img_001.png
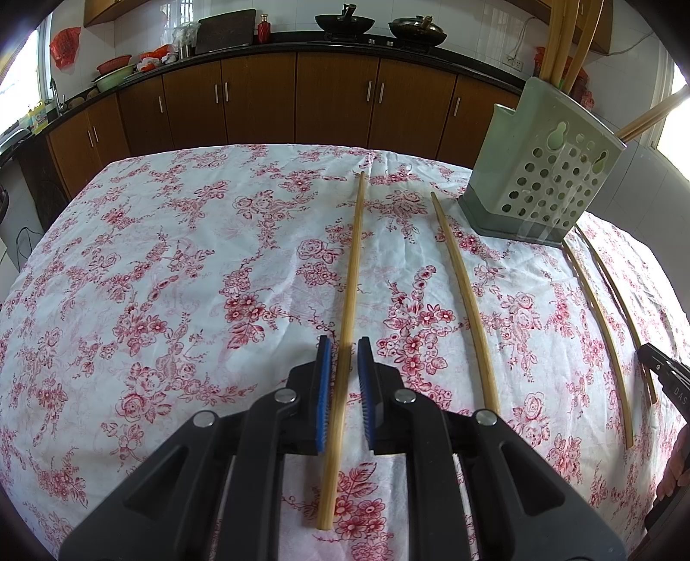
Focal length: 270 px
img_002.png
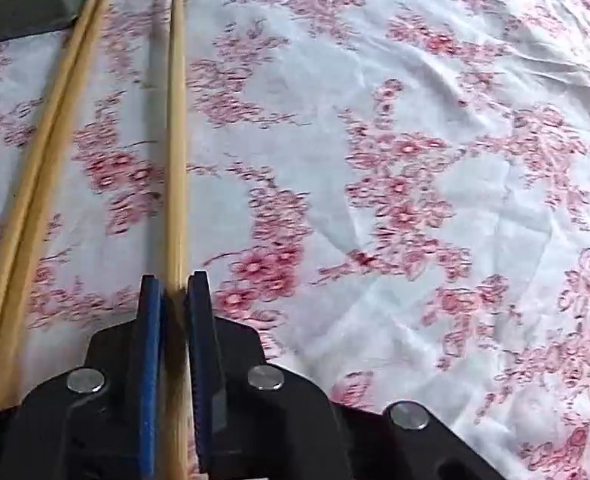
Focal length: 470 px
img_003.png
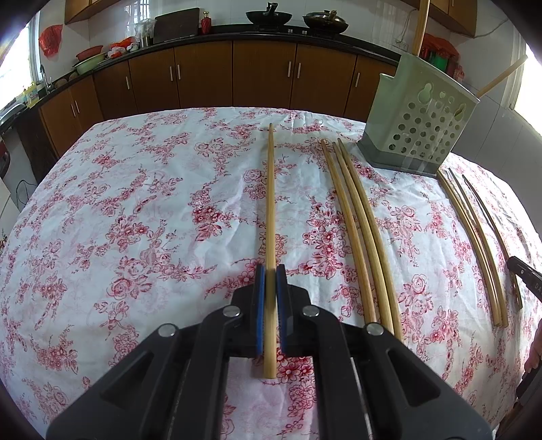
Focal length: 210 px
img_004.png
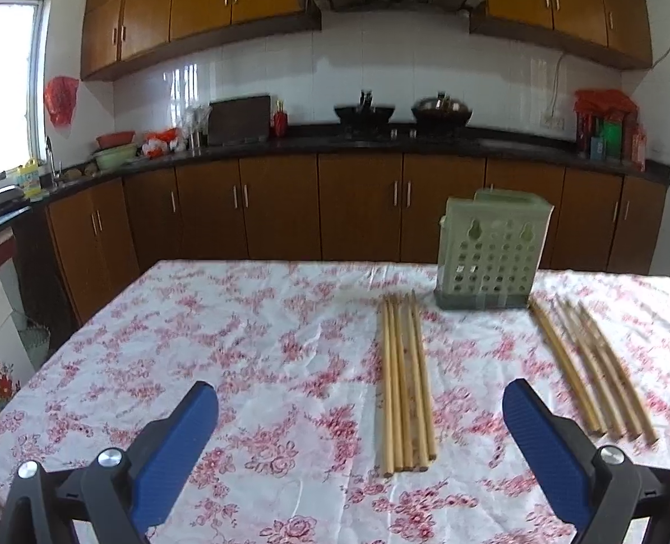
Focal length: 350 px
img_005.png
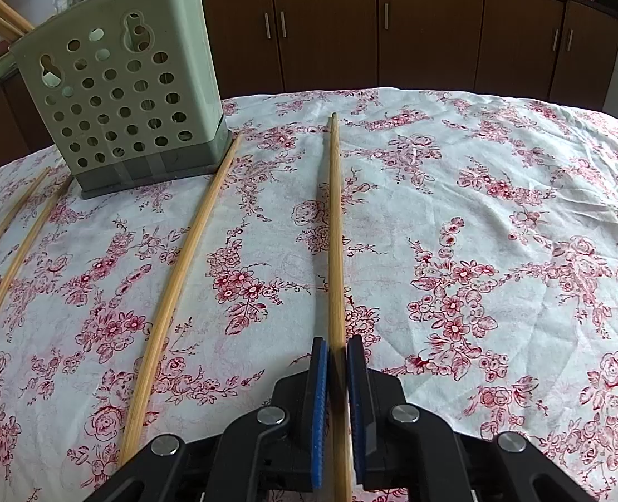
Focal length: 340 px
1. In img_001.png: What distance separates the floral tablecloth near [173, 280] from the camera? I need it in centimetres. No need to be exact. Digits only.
15
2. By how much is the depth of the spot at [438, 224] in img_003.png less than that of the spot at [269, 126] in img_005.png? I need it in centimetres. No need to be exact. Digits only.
9
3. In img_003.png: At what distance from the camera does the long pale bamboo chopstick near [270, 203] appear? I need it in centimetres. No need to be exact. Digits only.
17
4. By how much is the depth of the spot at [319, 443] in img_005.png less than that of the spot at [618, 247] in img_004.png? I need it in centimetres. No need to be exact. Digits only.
134
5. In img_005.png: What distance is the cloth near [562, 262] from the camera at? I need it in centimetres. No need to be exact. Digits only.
15
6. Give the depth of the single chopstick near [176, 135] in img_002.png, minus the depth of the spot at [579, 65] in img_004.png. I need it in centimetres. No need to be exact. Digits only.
-136
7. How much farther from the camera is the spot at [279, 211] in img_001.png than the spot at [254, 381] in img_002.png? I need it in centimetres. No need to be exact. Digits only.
12
